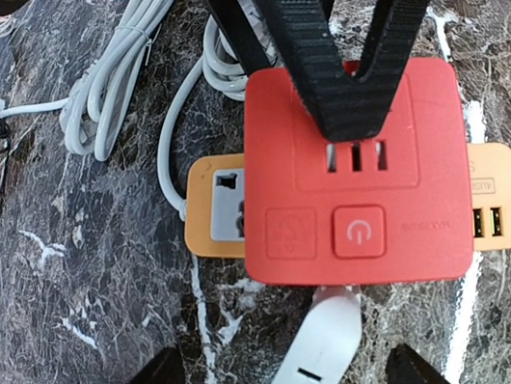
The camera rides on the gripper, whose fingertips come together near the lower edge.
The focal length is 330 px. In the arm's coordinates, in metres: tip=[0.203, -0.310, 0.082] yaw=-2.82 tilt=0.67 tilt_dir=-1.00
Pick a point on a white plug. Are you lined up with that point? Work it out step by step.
White plug: at (325, 345)
Where the gripper would land, going straight down: (290, 366)
Error right in the image ~ 0.012 m
Error up in the image ~ 0.011 m
Image right, in the arm's axes = (cos(yaw), sin(yaw)) = (cos(-2.82), sin(-2.82)) = (-0.949, -0.316)
Image up, in the arm's axes = (-sin(yaw), cos(yaw)) = (0.316, -0.949)
Move = error right * image right + error up * image up = 0.012 * (-0.949, -0.316) + 0.011 * (0.316, -0.949) = (-0.008, -0.014) m
Target = tip + move = (0.203, -0.310) + (-0.008, -0.014) = (0.195, -0.324) m
Distance to move = sqrt((-0.008)**2 + (-0.014)**2) = 0.016 m
Lined up (within 0.02 m)? 0.016 < 0.02, so yes
